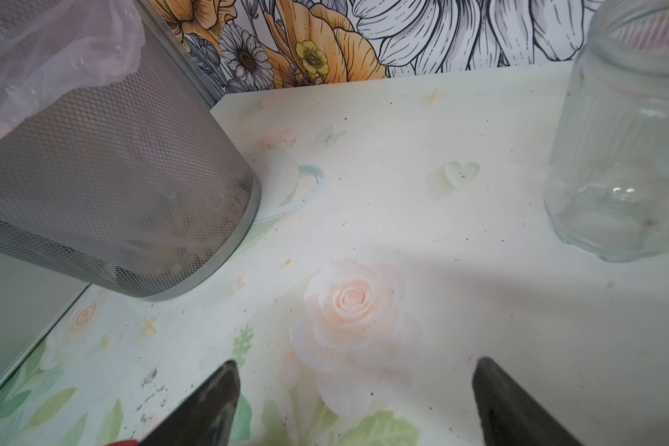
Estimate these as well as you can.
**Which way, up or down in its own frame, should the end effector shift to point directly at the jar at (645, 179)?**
Up.

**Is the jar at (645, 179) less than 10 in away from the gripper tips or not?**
Yes.

